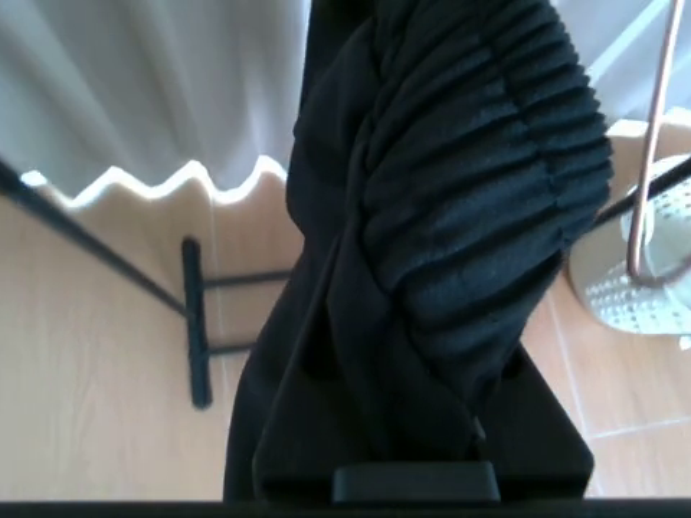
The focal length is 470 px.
[request] The surface at <216, 379> is how far from the camera?
[reply] Roughly 113.2 cm from the viewpoint.
[request] How far is the surface at <85, 310> from where the picture was taken?
[reply] I'd estimate 117.9 cm.
[request] farther from camera: the surface at <133, 69> than the surface at <136, 321>?
[reply] No.
[request] Find the distance between the surface at <661, 213> and the camera.
[reply] Its depth is about 115.7 cm.
